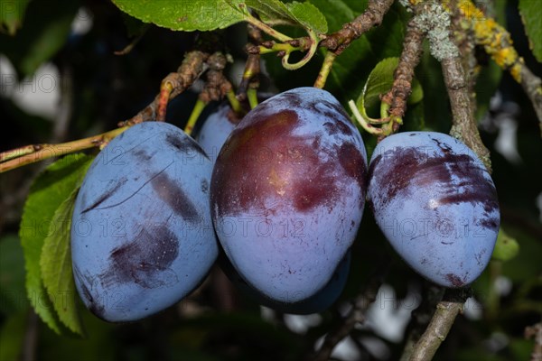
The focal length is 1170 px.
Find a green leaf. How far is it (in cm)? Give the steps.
Pixel: (42, 224)
Edge pixels: (35, 310), (60, 159)
Span in pixels = √((60 − 35)² + (310 − 159)²) = 153 px
Physical span ≈ 4.2 cm
Depth = focal length × physical span ÷ span in pixels = 1170 × 4.2 ÷ 153 = 32.1 cm
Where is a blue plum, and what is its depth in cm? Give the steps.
Pixel: (290, 192)
Edge pixels: (274, 300), (304, 87)
Span in pixels = √((304 − 274)² + (300 − 87)²) = 215 px
Physical span ≈ 4.8 cm
Depth = focal length × physical span ÷ span in pixels = 1170 × 4.8 ÷ 215 = 26.1 cm
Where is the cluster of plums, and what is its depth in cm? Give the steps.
Pixel: (270, 207)
Edge pixels: (71, 228), (494, 189)
Span in pixels = √((494 − 71)² + (228 − 189)²) = 425 px
Physical span ≈ 9.6 cm
Depth = focal length × physical span ÷ span in pixels = 1170 × 9.6 ÷ 425 = 26.4 cm
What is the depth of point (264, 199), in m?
0.259
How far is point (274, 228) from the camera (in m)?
0.260
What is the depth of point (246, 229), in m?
0.263
